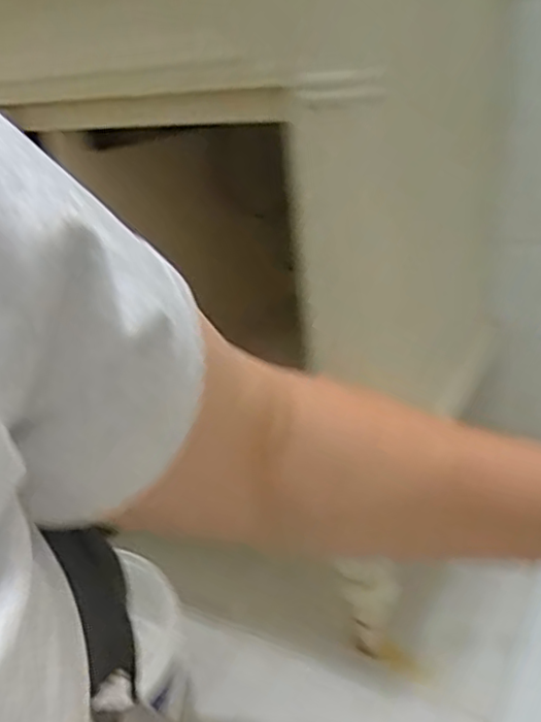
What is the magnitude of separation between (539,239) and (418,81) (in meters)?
0.26

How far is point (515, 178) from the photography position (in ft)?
2.48

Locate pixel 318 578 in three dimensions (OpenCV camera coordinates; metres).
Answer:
(0.052, 0.231, 0.720)

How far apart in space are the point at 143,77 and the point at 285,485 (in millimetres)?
418

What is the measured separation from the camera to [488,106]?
669 mm

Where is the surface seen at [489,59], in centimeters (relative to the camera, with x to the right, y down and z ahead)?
(19.8, -27.1, 60.4)

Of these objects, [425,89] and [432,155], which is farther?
[432,155]

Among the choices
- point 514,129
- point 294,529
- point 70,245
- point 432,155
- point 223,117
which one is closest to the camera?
point 70,245

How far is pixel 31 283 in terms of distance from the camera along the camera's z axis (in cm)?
16.3

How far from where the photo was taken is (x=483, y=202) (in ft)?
2.66

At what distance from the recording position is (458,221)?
2.805 ft

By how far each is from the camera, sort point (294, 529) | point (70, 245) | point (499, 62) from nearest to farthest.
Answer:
point (70, 245) < point (294, 529) < point (499, 62)

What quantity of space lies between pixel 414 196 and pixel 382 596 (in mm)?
482

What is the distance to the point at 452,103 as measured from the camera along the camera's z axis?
0.70 metres

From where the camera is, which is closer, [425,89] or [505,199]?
[425,89]

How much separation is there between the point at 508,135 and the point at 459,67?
0.10 meters

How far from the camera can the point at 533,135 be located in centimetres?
67.8

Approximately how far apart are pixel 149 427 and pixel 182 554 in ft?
2.00

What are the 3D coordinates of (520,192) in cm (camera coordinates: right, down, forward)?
(28.9, -19.4, 77.2)

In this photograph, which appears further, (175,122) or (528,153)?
(528,153)

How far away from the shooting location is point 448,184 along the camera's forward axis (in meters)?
0.81

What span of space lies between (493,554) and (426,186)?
0.61 m

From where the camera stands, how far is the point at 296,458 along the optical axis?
308mm
